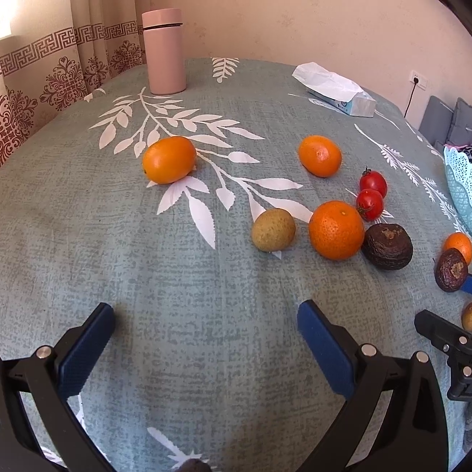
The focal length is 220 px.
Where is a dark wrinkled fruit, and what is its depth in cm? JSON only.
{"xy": [386, 246], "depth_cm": 11.5}
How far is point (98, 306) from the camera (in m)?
0.099
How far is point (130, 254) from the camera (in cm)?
13.5
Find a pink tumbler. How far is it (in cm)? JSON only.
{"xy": [171, 71], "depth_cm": 29.0}
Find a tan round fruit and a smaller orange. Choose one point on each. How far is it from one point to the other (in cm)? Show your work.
Tan round fruit: at (273, 227), depth ≈ 12.4 cm
Smaller orange: at (169, 159), depth ≈ 15.7 cm
Difference in the image plane ≈ 8.4 cm
Depth difference = 15.7 - 12.4 = 3.3 cm
Distance = √(difference in the image plane² + depth difference²) = √(8.4² + 3.3²) = 9.0 cm
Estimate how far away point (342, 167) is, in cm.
19.7
